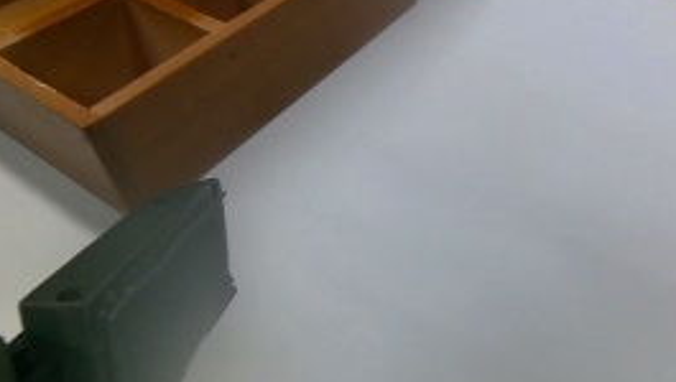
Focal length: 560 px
Can you tell if the box near (149, 1) is closer to the camera than the point at (281, 309)? Write 1 for yes and 0 for no.
Answer:
0
What's the z-distance of the point at (179, 133) from the camera?
Answer:
Somewhere near 21.3cm.
Find the distance between the point at (307, 309) and the camera.
Answer:
18.9cm or so.
How far is it from the point at (307, 309) over to the box near (149, 1)?
Answer:
Estimated: 14.1cm.
